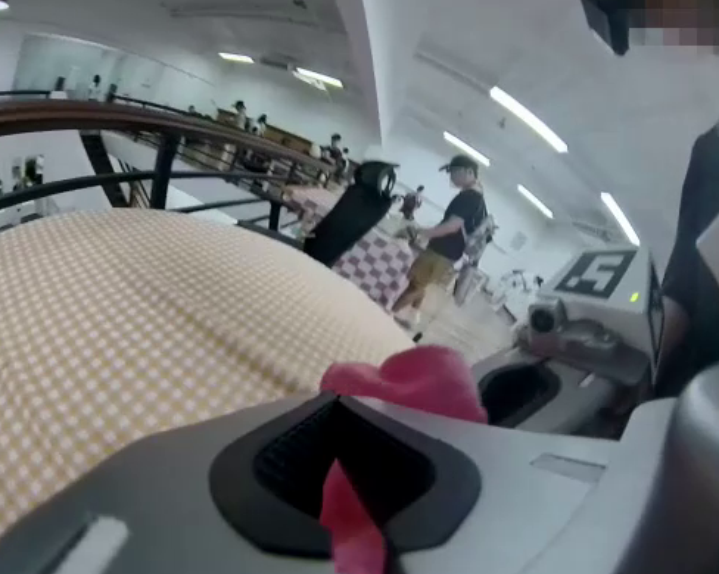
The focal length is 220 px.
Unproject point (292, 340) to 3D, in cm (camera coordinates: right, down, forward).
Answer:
(-10.6, 8.7, 33.7)

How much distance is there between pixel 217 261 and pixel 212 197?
3414 mm

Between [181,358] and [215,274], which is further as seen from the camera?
[215,274]

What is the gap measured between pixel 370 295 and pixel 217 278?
1216 millimetres

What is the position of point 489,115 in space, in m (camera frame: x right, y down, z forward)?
(2.625, -3.288, 3.396)

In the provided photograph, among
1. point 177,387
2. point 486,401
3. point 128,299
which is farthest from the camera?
point 128,299

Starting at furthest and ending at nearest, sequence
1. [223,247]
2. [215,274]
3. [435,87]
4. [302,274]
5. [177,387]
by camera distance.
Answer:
[435,87] > [302,274] > [223,247] > [215,274] > [177,387]

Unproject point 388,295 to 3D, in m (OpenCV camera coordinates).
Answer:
(0.191, 0.054, 1.469)

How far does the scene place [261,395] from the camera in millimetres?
239

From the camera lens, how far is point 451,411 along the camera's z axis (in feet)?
0.321

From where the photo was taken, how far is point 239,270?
404 mm

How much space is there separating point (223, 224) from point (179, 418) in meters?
0.495

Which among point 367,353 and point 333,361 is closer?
point 333,361

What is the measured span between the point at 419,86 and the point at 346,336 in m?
5.494

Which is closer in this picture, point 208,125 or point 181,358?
point 181,358

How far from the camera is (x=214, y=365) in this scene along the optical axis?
0.760ft

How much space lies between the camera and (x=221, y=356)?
0.247 meters

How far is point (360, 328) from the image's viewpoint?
18.02 inches

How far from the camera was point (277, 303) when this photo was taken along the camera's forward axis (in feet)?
1.271

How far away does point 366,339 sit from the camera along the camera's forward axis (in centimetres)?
43.9

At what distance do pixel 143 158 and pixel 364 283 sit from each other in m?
5.172

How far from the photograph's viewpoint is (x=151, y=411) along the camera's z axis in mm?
149

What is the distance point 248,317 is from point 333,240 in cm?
68.7
